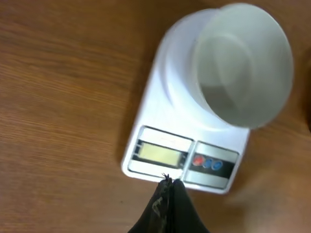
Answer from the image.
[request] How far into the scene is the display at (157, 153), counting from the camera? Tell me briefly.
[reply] I'd estimate 24.9 centimeters.
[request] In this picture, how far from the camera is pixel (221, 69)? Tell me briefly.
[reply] 24.2 centimeters or so.
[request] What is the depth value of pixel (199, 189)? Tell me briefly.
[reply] Somewhere near 27.2 centimeters.
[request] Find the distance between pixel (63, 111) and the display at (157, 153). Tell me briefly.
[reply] About 11.4 centimeters.
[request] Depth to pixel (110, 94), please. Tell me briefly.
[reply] Around 24.9 centimeters.
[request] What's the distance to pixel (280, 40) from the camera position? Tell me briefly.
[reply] The camera is 21.3 centimeters from pixel (280, 40).
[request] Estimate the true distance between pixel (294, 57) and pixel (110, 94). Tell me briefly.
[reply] It comes to 30.2 centimeters.
